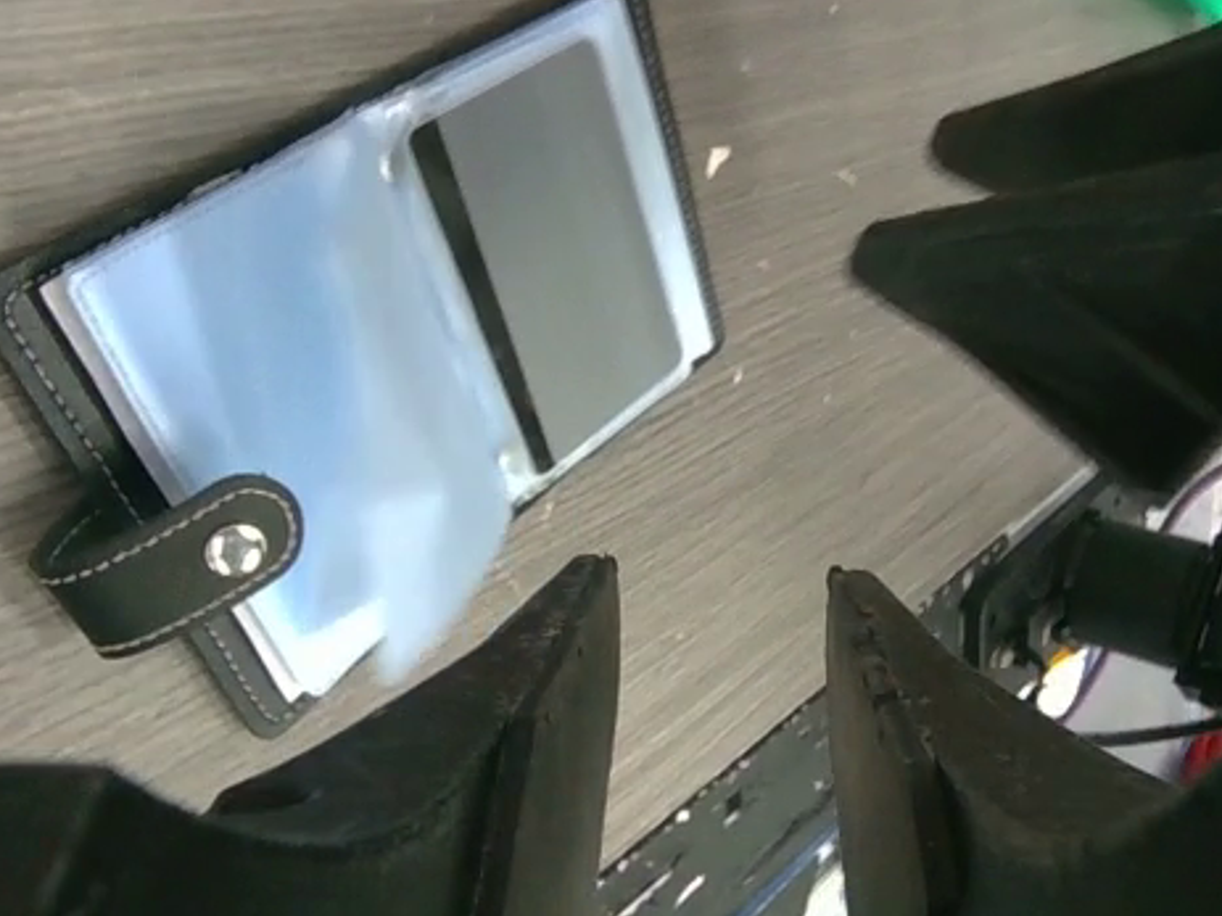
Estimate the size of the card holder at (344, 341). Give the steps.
Physical size ~ 16.2 cm
Edges: (32, 555), (694, 222)
Size in pixels = sqrt((694 - 32)**2 + (555 - 222)**2) = 741 px
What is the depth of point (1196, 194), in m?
0.190
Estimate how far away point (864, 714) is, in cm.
9.8
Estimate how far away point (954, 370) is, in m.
0.439
